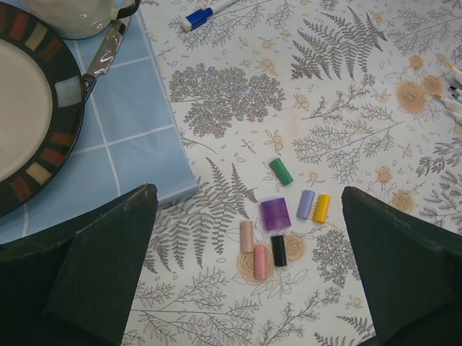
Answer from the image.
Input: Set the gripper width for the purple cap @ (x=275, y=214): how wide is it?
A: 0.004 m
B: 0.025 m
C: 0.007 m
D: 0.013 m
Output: B: 0.025 m
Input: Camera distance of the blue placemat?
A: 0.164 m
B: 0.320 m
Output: B: 0.320 m
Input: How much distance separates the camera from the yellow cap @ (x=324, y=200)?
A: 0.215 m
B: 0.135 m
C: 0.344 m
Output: C: 0.344 m
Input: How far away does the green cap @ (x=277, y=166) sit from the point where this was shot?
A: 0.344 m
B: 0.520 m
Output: A: 0.344 m
